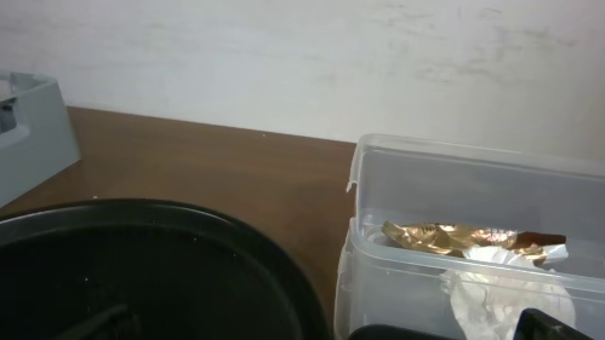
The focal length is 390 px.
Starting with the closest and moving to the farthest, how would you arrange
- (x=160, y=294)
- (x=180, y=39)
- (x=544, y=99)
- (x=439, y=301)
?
(x=439, y=301)
(x=160, y=294)
(x=544, y=99)
(x=180, y=39)

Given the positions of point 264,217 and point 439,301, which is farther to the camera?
point 264,217

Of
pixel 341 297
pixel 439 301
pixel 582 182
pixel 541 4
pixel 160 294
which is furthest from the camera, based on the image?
pixel 541 4

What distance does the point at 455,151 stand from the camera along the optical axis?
382mm

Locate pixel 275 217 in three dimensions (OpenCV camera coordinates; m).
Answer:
(-0.029, 0.052, 0.434)

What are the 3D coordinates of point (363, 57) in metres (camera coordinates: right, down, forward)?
(0.088, -0.162, 0.568)

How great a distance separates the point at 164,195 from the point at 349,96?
0.303 m

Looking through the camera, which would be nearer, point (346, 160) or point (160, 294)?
point (160, 294)

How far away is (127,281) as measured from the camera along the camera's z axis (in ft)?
1.096

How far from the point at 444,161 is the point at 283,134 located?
315 millimetres

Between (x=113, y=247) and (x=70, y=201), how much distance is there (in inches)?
4.38

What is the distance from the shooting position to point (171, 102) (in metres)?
0.659

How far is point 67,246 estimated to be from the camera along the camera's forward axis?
0.370 meters

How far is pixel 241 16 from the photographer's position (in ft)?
1.892

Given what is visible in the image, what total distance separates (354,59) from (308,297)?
0.378 metres

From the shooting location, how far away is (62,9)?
24.58 inches

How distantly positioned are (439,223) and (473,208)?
38 millimetres

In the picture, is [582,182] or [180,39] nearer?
[582,182]

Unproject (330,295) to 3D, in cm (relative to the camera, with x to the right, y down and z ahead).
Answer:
(2.4, 10.9, 33.4)

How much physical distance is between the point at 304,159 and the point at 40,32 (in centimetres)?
47.2

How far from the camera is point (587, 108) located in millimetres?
531

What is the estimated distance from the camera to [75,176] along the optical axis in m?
0.489

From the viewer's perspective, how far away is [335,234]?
41.2 centimetres
